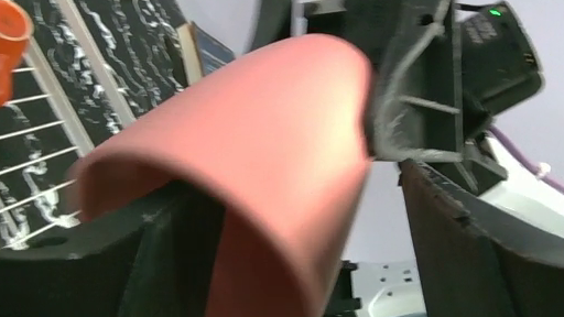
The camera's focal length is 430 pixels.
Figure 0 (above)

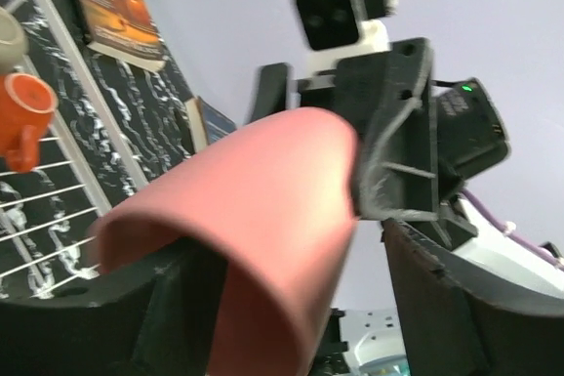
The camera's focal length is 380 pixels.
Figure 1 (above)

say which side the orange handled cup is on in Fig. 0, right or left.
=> left
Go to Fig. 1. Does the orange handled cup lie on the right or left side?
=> left
